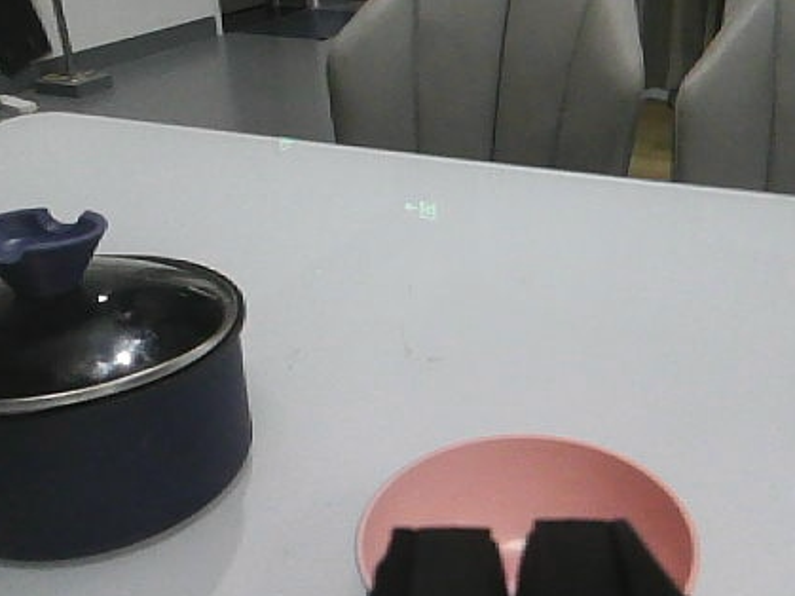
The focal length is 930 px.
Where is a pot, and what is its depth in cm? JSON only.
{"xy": [67, 388], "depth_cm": 40.3}
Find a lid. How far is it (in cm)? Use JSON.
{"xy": [50, 340], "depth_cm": 42.6}
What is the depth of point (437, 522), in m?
0.422
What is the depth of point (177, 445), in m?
0.440
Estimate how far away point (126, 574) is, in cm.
43.3
